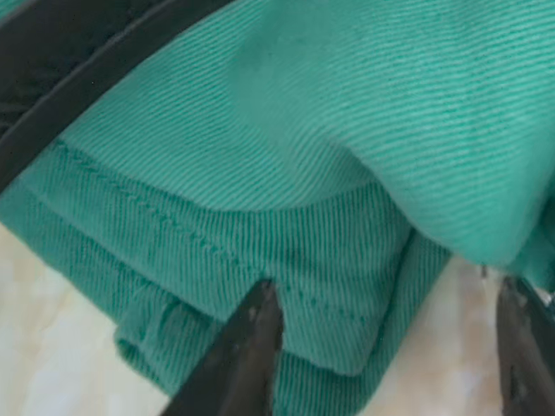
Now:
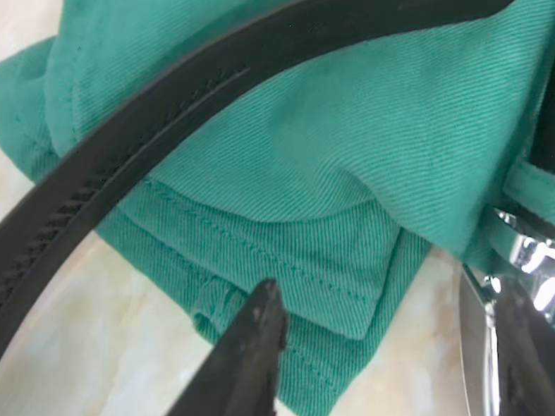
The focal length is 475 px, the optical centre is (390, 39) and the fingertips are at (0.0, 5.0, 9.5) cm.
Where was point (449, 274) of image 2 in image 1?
[480, 281]
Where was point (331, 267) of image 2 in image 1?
[316, 274]
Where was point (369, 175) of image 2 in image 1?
[376, 153]
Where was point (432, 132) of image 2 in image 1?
[476, 88]
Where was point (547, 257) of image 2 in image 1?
out of view
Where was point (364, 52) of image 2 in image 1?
out of view
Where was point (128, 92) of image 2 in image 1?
[7, 14]
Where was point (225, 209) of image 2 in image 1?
[165, 189]
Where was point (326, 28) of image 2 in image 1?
out of view
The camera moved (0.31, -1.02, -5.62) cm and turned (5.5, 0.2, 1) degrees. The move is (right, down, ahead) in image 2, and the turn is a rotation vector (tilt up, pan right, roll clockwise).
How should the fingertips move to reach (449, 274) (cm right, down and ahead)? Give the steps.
In image 1: (480, 281)
Lens distortion: small
Without the rotation = (480, 281) rotated by (-5.5, -0.2, -1) degrees = (488, 340)
Parallax in y = 340 - 274 = 66 px
Pixels from centre = 340 - 39 = 301 px
Depth = (focal length * move down - pixels from centre * move ahead) / parallax = (475 * (-1.02) - 301 * (-5.62)) / 66 = (-484.5 - (-1691.62)) / 66 = 1207.12 / 66 = 18.3 cm
Right of the camera: about 2.3 cm
Down from the camera: about 8.5 cm
From the fingertips = (right, down, depth) - fingertips = (2.3, 8.5, 18.3) - (0.0, 5.0, 9.5) = (2.3, 3.5, 8.8) cm
Between the fingers? no
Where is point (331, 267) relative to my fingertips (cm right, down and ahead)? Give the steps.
In image 1: (316, 274)
Lens distortion: small
Without the rotation = (316, 274) rotated by (-5.5, -0.2, -1) degrees = (315, 335)
Parallax in y = 335 - 267 = 68 px
Pixels from centre = 335 - 39 = 296 px
Depth = (focal length * move down - pixels from centre * move ahead) / parallax = (475 * (-1.02) - 296 * (-5.62)) / 68 = (-484.5 - (-1663.52)) / 68 = 1179.02 / 68 = 17.3 cm
Right of the camera: about -2.1 cm
Down from the camera: about 7.8 cm
From the fingertips = (right, down, depth) - fingertips = (-2.1, 7.8, 17.3) - (0.0, 5.0, 9.5) = (-2.1, 2.8, 7.8) cm
Between the fingers? no
